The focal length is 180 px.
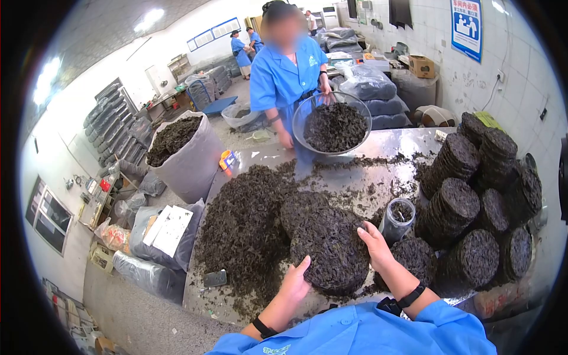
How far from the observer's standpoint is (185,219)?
0.896 meters

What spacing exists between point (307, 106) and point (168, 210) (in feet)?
3.609

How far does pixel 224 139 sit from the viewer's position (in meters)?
2.708

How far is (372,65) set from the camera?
5.596 feet

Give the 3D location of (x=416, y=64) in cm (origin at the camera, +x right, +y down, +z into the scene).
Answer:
(132.9, -125.2, 138.9)

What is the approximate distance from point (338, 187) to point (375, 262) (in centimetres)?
61.5

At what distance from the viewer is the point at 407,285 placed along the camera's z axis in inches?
11.25

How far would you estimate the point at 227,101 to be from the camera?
138.06 inches

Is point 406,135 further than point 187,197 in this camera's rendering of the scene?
No

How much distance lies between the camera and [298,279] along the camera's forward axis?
0.377m

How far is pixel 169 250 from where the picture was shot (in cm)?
77.4

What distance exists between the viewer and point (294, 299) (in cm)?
35.4

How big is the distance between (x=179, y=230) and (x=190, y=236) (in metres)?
0.087

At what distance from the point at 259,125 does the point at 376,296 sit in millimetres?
2532

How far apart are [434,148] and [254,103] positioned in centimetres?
117.6

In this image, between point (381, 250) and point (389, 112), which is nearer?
point (381, 250)

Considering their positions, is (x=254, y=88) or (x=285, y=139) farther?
(x=285, y=139)

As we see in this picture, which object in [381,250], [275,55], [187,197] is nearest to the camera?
[381,250]

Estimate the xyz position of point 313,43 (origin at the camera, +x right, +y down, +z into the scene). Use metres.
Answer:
(0.100, -0.782, 0.843)

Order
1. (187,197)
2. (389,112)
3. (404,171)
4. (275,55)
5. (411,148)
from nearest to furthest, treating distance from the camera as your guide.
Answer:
1. (275,55)
2. (404,171)
3. (411,148)
4. (187,197)
5. (389,112)

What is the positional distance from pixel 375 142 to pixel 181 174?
129.9 cm

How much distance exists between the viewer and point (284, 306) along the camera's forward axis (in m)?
0.335

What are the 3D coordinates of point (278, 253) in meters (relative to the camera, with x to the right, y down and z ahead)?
(-0.080, 0.337, 0.762)
